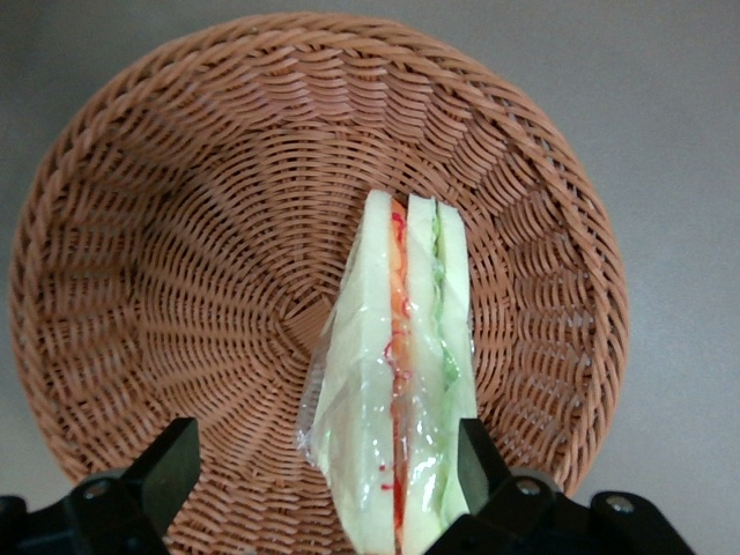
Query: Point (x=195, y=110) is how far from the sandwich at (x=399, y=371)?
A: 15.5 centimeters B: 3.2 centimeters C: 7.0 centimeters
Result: A: 15.5 centimeters
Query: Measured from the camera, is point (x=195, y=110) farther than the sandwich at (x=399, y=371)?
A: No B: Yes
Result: B: Yes
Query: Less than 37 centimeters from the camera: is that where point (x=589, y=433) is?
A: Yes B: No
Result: A: Yes
